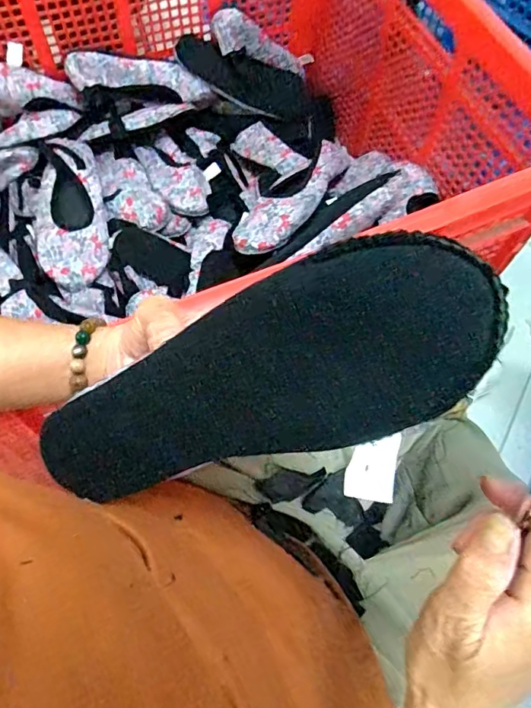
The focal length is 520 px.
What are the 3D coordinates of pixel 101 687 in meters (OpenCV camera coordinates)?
(-0.062, 0.127, 0.197)

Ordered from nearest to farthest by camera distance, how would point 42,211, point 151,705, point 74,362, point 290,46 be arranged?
point 151,705 < point 74,362 < point 42,211 < point 290,46

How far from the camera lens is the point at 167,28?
90.5 centimetres

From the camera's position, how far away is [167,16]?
888 mm

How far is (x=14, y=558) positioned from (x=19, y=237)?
0.75 m

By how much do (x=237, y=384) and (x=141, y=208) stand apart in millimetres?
682

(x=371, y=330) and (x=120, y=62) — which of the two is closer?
(x=371, y=330)

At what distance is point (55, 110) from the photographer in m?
0.89

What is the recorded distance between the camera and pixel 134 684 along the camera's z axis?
0.673 ft

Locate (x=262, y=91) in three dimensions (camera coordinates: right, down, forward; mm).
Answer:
(-7, -525, 1037)

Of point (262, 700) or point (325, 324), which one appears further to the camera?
point (262, 700)

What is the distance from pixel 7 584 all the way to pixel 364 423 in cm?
16.1

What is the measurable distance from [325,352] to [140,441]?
116 mm

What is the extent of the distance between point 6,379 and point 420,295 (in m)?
0.27

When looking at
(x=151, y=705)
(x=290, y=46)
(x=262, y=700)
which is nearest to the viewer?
(x=151, y=705)

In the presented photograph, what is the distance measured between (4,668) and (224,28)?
981 millimetres

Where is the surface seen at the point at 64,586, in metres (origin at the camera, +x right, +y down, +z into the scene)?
(-0.083, 0.096, 0.214)

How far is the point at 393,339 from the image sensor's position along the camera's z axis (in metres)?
0.23

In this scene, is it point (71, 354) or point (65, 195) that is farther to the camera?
point (65, 195)

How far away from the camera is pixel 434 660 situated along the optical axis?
22.8 centimetres

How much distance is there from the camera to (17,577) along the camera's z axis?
20.6 cm

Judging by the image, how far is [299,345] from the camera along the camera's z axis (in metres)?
0.24

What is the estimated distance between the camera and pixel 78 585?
0.718 ft
